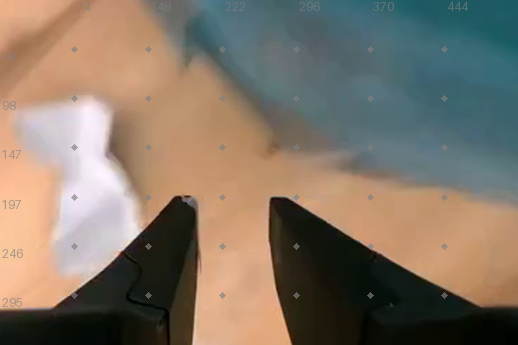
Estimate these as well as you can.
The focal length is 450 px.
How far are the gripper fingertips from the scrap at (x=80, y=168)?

Roughly 6.8 inches.

